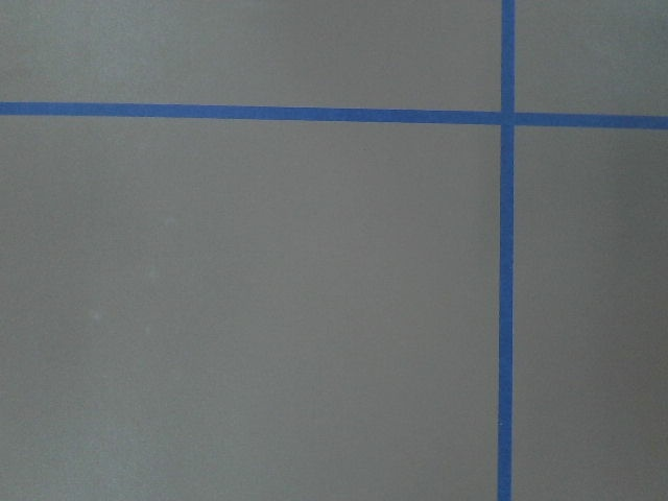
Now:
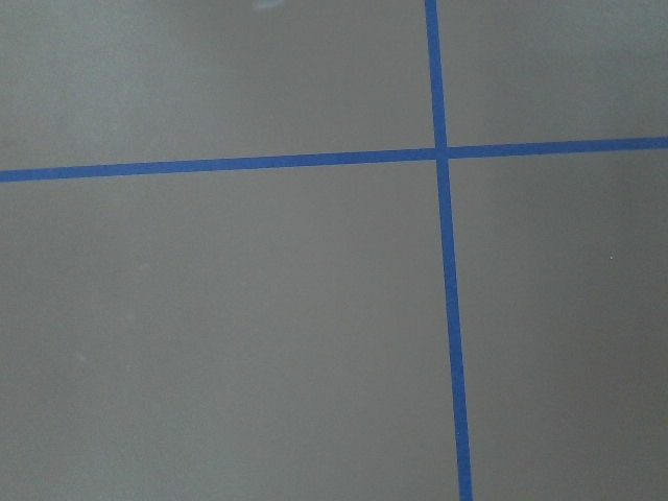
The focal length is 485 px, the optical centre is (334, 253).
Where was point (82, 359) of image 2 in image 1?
[98, 317]
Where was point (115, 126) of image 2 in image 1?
[144, 61]
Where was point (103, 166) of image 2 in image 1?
[129, 105]
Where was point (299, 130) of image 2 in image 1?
[350, 81]
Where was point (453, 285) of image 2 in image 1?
[508, 265]
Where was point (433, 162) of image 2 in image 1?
[498, 127]
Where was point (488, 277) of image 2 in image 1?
[548, 259]
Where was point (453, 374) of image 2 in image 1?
[500, 361]
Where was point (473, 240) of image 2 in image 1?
[534, 218]
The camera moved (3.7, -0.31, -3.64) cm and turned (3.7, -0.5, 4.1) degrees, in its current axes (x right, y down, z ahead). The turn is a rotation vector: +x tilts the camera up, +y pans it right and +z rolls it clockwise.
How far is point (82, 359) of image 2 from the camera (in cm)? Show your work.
Same point in image 1: (98, 317)
Lens distortion: small
With the camera's turn undone = (98, 317) rotated by (-3.7, 0.5, -4.1) degrees = (107, 366)
Shift in x = 107 - 82 = 25 px
Pixels from centre = 107 - 334 = -227 px
Depth = (focal length · move right - pixels from centre · move ahead) / shift = (485 · 3.7 - (-227) · (-3.64)) / 25 = (1794.5 - 826.28) / 25 = 968.22 / 25 = 38.7 cm
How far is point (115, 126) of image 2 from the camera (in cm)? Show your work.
Same point in image 1: (144, 61)
Lens distortion: small
With the camera's turn undone = (144, 61) rotated by (-3.7, 0.5, -4.1) degrees = (141, 110)
Shift in x = 141 - 115 = 26 px
Pixels from centre = 141 - 334 = -193 px
Depth = (focal length · move right - pixels from centre · move ahead) / shift = (485 · 3.7 - (-193) · (-3.64)) / 26 = (1794.5 - 702.52) / 26 = 1091.98 / 26 = 42.0 cm
